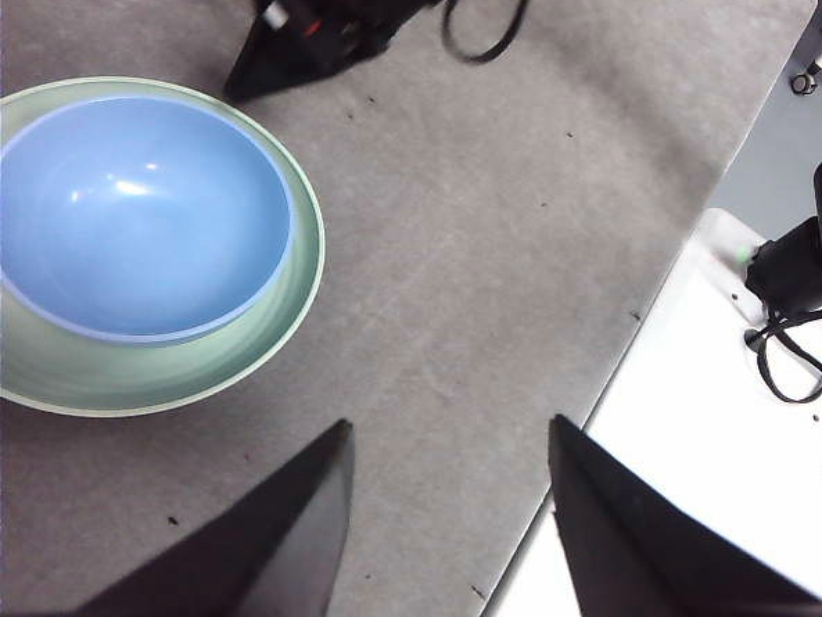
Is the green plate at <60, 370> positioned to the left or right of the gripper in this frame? left
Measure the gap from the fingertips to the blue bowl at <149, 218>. 275 millimeters
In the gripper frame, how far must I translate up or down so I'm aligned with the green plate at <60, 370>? down: 61 millimeters
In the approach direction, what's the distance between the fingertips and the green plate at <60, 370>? 140 millimeters
